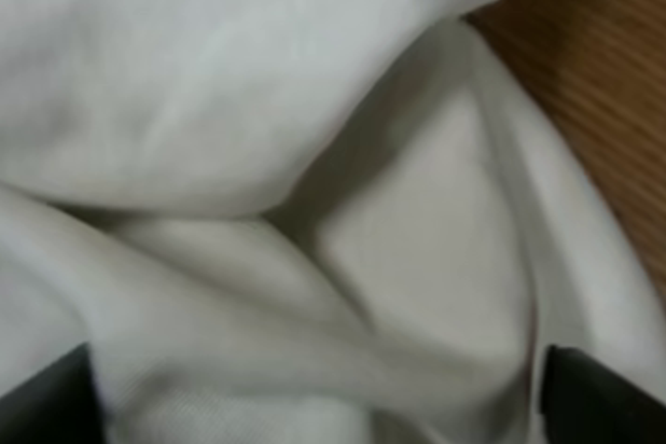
Compared with the fingertips, the white cloth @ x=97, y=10 sits off to the side by 0.039 m to the left.
In the gripper's frame, the white cloth sits relative to its pointing line, up or down, at 0.051 m up.
Moving straight along its axis, the tool tip reaches the level of the white cloth after 0.027 m.
